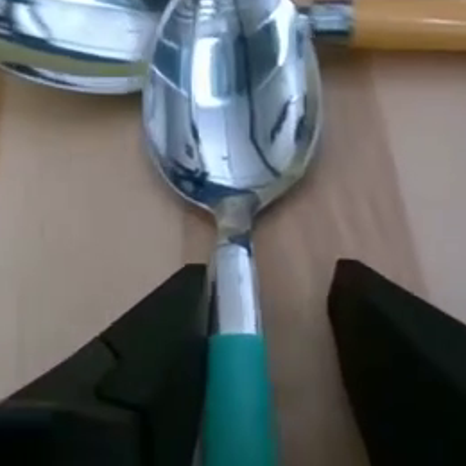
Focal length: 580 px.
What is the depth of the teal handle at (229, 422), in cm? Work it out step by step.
Physical span ≈ 1.1 cm
Opposite edges: (205, 422), (275, 422)
Span in the image = 275 - 205 = 70 px
Depth = focal length × physical span / span in the image = 580 × 1.1 / 70 = 9.1 cm
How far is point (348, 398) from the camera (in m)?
0.099
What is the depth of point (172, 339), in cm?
7.5
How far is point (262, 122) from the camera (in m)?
0.108
